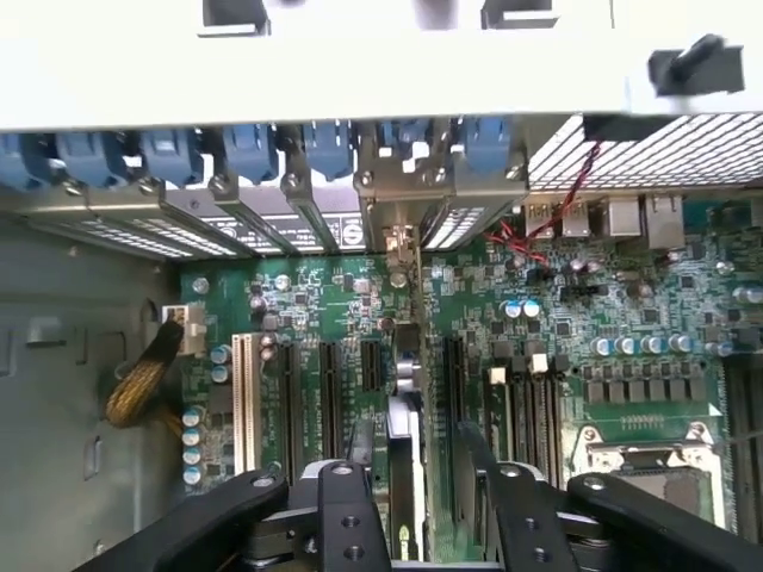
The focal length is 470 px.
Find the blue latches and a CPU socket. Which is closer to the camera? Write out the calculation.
Blue latches: pixel (249, 149), depth ≈ 11.7 cm
CPU socket: pixel (649, 458), depth ≈ 23.2 cm
Comparison: 11.7 < 23.2
Answer: blue latches
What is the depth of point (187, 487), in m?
0.227
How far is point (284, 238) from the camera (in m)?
0.196
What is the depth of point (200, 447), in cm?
22.9
